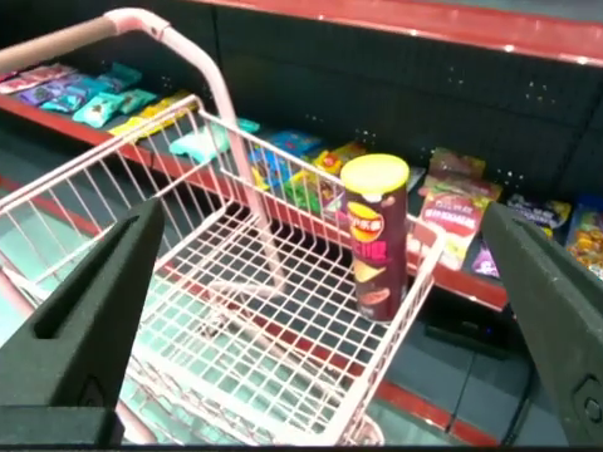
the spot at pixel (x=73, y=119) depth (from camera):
115.2 cm
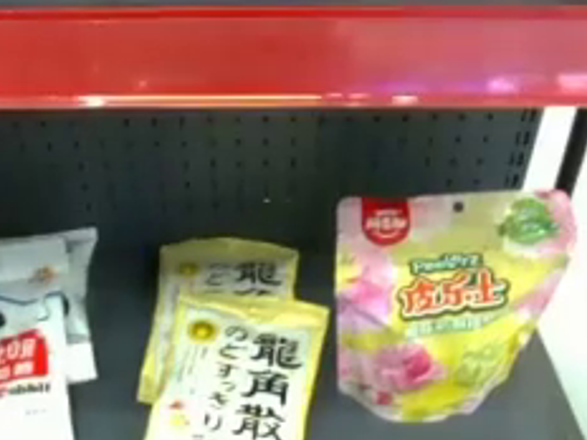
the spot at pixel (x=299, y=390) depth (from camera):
69.1 cm
